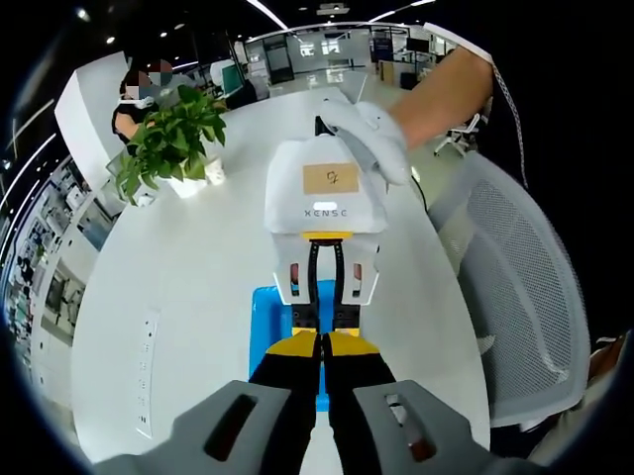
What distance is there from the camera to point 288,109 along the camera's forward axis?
1.002 metres

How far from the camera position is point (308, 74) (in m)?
4.353

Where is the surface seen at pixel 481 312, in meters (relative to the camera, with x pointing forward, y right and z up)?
(0.257, 0.269, -0.124)

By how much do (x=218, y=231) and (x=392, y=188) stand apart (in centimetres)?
41.1

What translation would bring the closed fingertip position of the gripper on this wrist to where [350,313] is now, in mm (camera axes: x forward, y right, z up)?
(46, 20, -3)

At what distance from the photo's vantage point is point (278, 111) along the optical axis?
101.1 centimetres

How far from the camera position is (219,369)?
9.83 inches

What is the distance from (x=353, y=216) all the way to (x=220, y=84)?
175.1 centimetres

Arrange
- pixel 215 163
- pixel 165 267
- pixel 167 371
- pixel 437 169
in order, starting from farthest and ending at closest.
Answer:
pixel 437 169 > pixel 215 163 > pixel 165 267 > pixel 167 371

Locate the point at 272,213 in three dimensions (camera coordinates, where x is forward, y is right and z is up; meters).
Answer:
(0.099, -0.023, 0.012)

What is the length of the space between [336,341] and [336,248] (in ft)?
0.268

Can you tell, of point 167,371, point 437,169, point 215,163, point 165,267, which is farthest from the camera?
point 437,169

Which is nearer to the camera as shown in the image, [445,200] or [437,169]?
[445,200]

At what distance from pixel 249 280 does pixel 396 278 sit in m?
0.250

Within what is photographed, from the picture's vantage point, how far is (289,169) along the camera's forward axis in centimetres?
9.9

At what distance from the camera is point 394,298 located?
0.293m

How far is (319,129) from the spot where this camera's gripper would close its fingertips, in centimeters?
13.3

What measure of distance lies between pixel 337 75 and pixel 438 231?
5.669 m

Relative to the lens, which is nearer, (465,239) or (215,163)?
(465,239)

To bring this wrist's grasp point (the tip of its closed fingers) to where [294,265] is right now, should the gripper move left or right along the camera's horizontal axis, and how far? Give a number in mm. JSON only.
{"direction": "left", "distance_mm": 24}

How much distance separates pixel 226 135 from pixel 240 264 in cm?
85.9

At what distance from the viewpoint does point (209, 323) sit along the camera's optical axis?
303 millimetres

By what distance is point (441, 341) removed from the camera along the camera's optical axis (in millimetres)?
235

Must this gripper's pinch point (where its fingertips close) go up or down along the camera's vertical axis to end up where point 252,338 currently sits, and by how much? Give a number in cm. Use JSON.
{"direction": "down", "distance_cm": 6.8}

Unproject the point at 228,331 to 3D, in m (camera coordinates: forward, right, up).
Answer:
(0.292, -0.150, -0.151)

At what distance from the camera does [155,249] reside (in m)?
0.445
